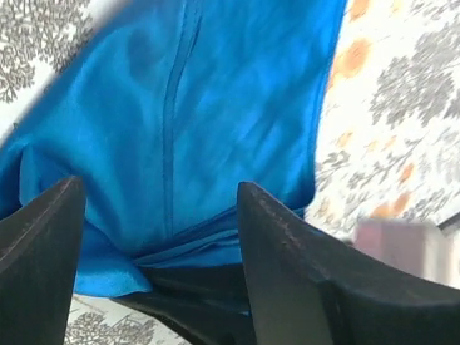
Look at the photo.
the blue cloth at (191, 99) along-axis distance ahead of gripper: 10 cm
